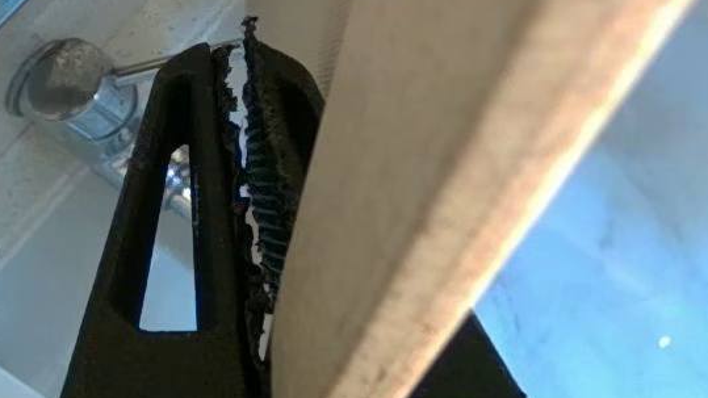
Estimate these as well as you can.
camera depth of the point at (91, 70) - 406 mm
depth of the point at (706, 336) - 565 mm
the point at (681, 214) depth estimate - 584 mm
